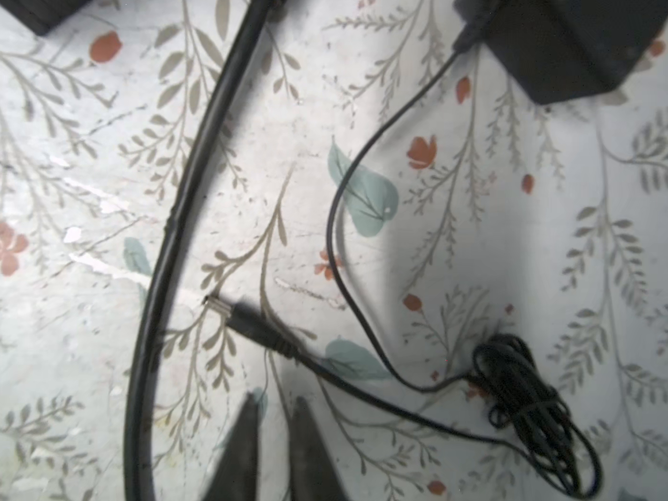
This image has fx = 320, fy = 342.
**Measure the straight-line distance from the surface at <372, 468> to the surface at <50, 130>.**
16.5 cm.

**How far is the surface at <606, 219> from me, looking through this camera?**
15.7 cm.

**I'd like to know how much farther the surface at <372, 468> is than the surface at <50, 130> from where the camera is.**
6.7 cm.

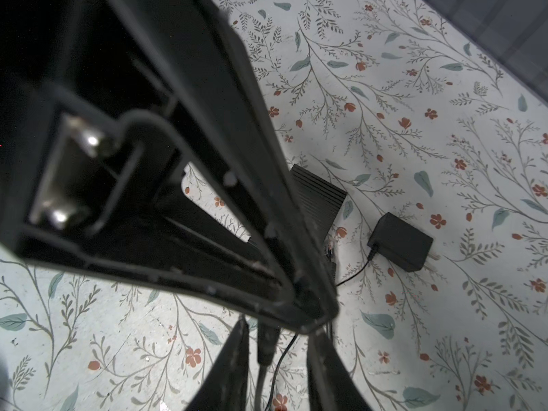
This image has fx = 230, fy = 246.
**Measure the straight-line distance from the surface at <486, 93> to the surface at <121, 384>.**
53.6 cm.

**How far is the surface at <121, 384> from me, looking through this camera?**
21.5 cm.

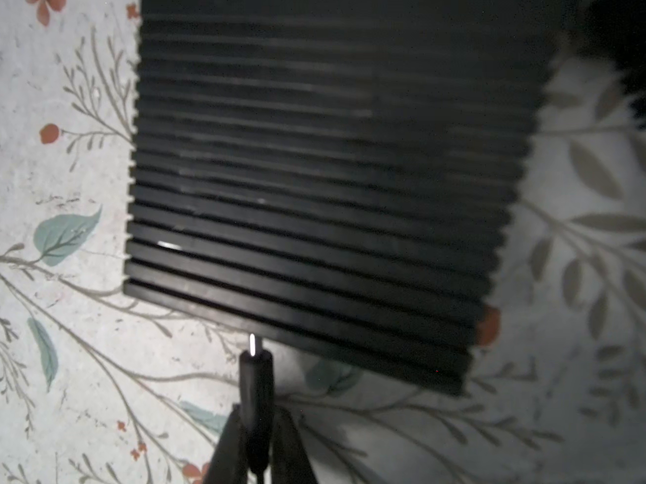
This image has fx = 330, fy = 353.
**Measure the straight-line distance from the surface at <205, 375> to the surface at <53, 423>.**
7.3 cm.

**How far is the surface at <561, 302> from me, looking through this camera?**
8.0 cm.

